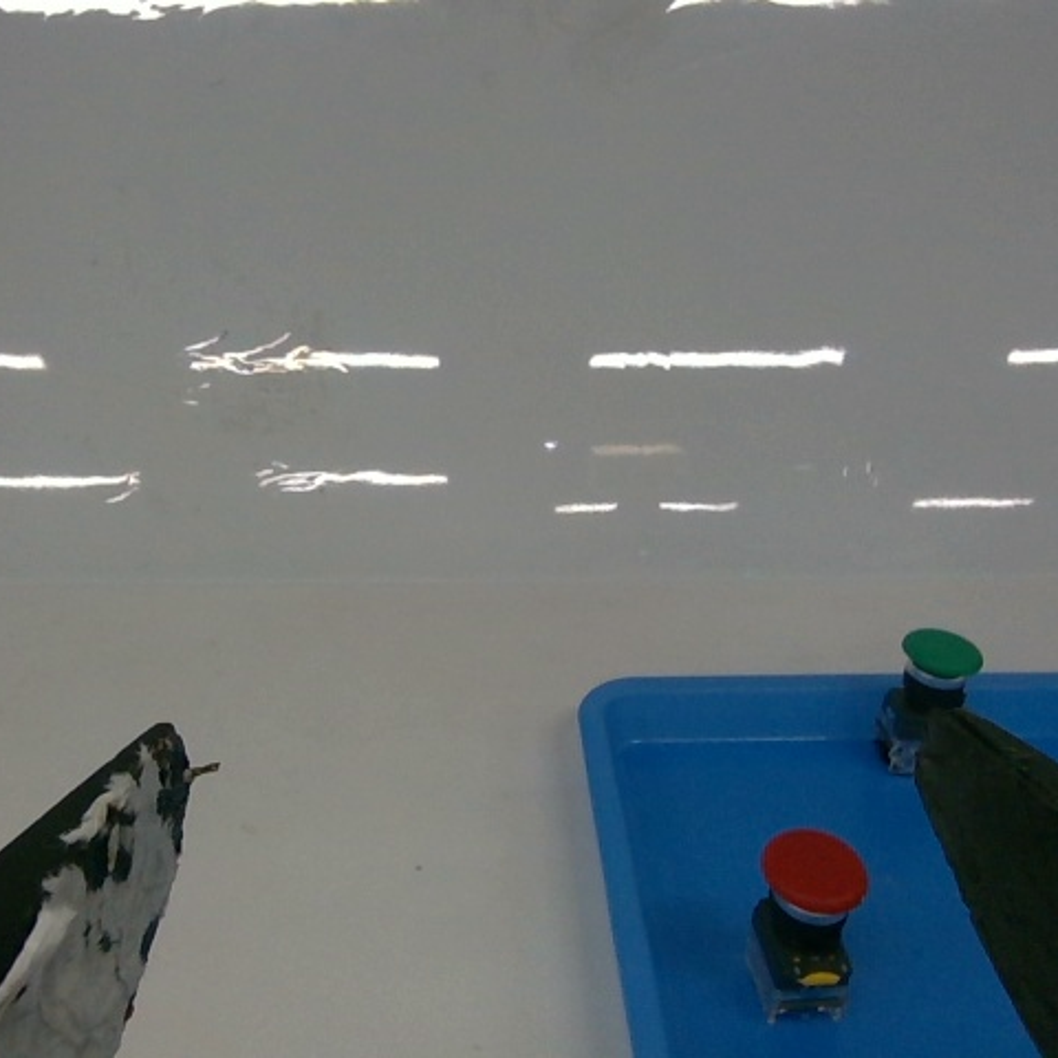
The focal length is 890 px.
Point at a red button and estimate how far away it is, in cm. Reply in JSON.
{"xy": [814, 871], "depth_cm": 32.8}
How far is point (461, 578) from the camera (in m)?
0.675
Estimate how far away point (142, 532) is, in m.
0.670
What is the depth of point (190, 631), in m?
0.610
